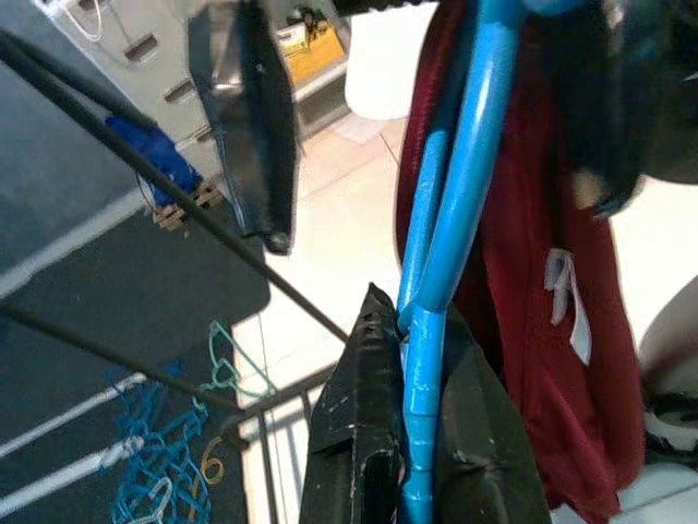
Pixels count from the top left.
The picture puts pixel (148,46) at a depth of 52.6 in.
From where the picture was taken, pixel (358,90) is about 39.2 in away.
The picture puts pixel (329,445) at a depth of 2.6 in.
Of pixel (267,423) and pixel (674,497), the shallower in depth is pixel (674,497).
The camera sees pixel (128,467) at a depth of 44.1 in.
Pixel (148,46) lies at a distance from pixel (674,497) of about 64.4 in.
